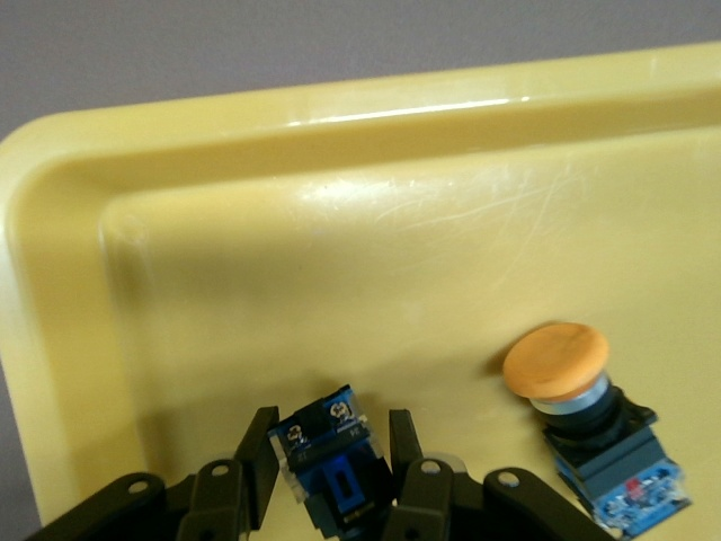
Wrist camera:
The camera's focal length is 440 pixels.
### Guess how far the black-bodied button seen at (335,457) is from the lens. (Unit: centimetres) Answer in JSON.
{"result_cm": 13.2}

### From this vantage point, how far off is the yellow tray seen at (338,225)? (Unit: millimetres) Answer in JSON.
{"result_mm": 167}

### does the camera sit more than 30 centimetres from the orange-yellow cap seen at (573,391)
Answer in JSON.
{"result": false}

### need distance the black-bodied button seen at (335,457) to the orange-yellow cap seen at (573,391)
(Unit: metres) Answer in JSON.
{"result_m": 0.085}

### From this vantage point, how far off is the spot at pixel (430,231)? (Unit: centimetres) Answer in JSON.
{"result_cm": 17.0}

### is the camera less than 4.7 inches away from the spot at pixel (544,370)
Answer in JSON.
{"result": false}

